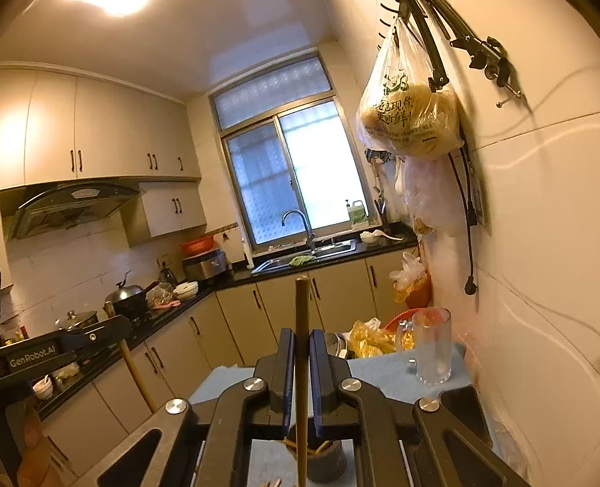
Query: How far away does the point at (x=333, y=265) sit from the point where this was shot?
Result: 1.52 meters
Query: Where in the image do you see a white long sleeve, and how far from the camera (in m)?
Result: I can't see the white long sleeve here.
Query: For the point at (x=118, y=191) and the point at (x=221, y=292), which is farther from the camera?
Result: the point at (x=221, y=292)
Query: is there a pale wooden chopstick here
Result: yes
